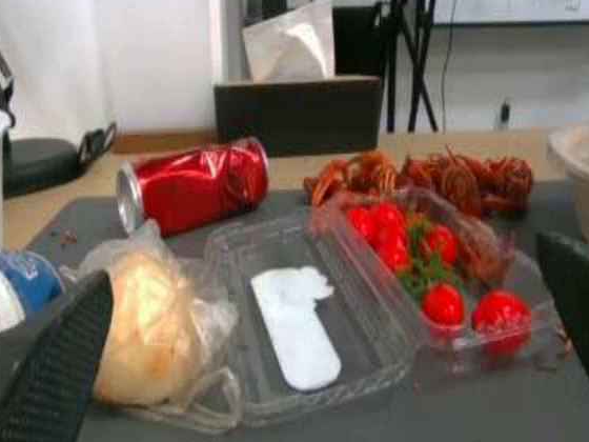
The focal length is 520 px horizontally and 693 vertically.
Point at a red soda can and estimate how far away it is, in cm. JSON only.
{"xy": [193, 188], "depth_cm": 48.3}
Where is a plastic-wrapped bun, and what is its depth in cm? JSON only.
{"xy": [150, 359], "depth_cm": 26.9}
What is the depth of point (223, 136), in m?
0.70
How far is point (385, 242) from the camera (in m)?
0.40
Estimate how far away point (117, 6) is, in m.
0.72
